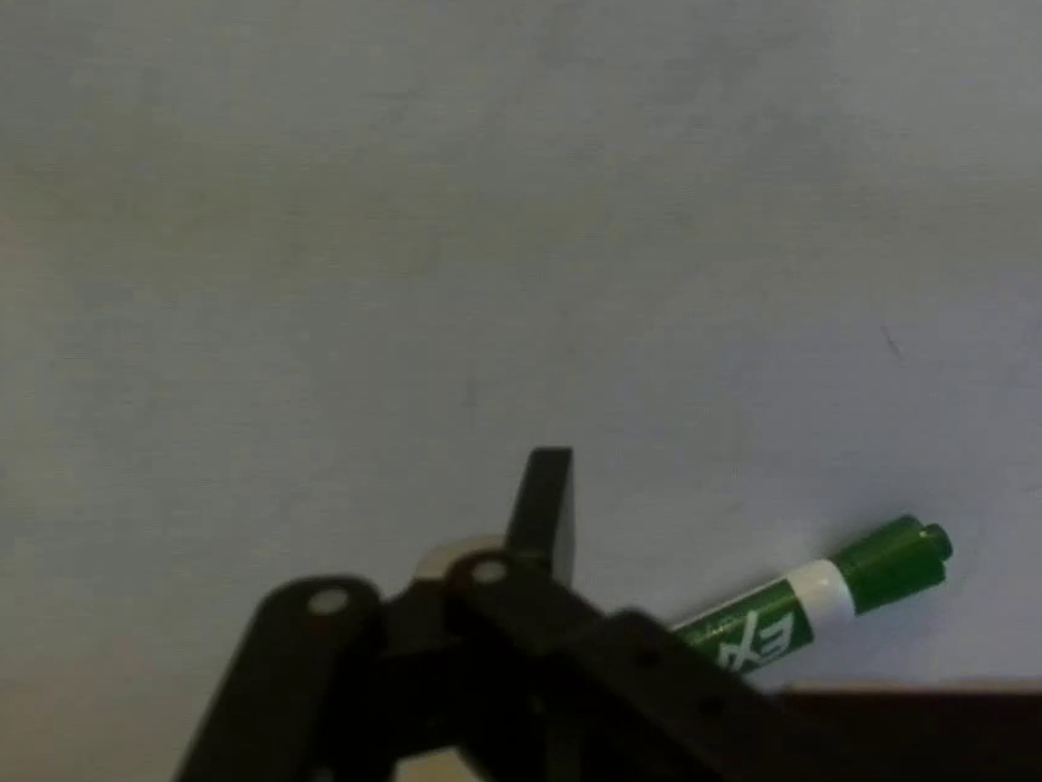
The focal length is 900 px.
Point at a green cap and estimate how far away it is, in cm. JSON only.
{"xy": [892, 563], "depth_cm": 21.8}
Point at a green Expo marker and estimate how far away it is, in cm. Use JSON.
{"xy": [756, 628], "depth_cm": 21.1}
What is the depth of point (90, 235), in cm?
17.6
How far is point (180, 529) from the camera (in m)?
0.193
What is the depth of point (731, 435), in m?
0.216
